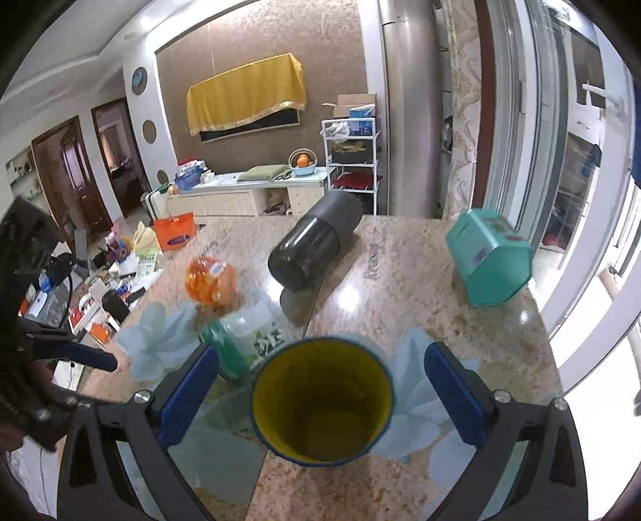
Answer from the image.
Ranking the spot at pixel 236,404 and the spot at pixel 268,223 by distance from the camera, which comes out farther?
The spot at pixel 268,223.
Check: the spot at pixel 292,133 nearer than 70 centimeters to camera? Reply YES or NO.
NO.
Need depth of the spot at pixel 495,302 from the camera. No need to be exact.
27 centimeters.
